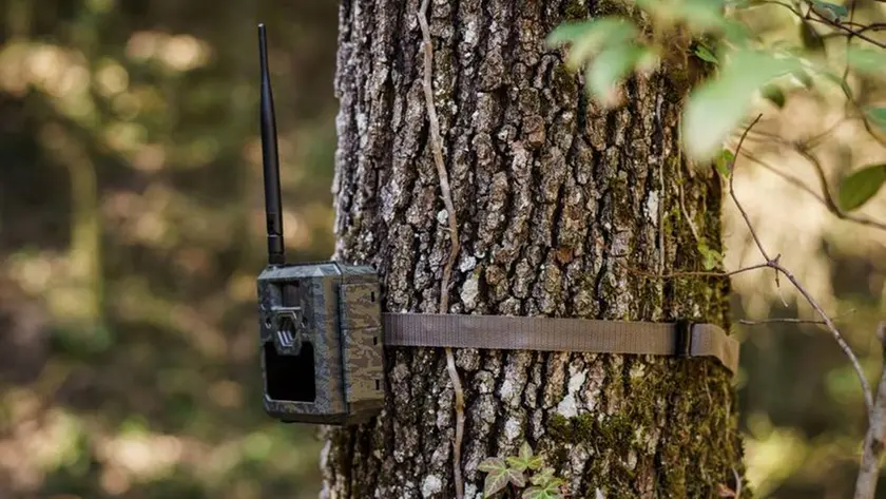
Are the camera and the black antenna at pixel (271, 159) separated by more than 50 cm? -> Yes
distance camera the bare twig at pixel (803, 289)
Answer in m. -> It's about 1.075 m away.
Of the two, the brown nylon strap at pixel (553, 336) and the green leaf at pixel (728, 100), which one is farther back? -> The brown nylon strap, it's more distant.
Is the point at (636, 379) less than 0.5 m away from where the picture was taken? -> No
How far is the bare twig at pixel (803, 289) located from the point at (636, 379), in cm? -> Straight line: 15.1 cm.
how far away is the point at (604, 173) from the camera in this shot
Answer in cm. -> Maybe 108.8 cm.
